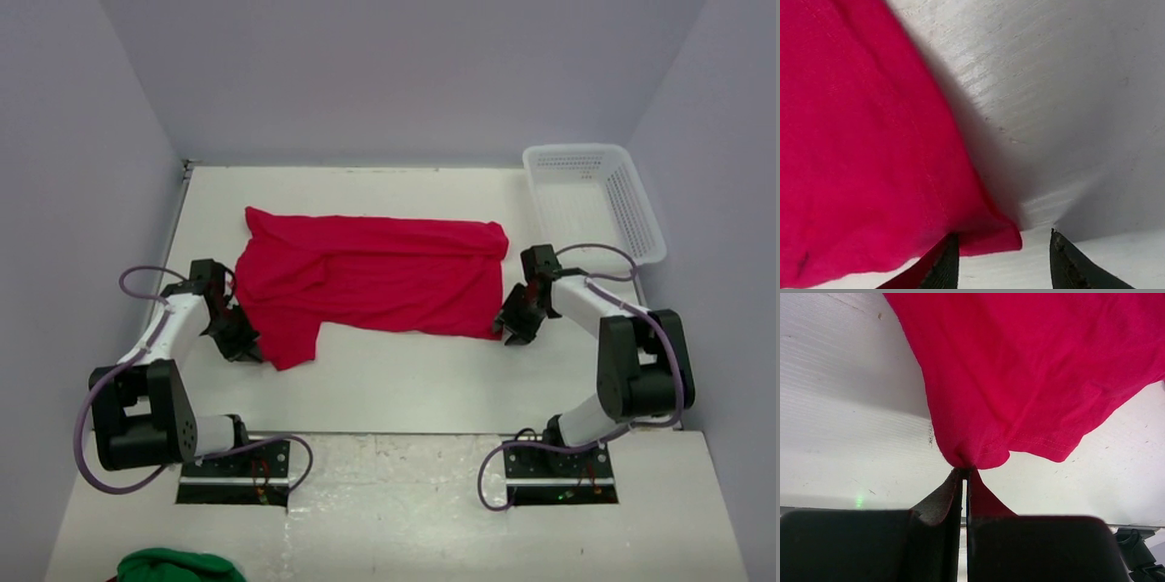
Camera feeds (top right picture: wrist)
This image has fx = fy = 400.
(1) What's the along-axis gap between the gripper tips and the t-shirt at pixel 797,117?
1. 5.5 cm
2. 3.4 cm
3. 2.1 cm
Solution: 3
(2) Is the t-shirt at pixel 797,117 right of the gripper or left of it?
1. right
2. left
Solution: 2
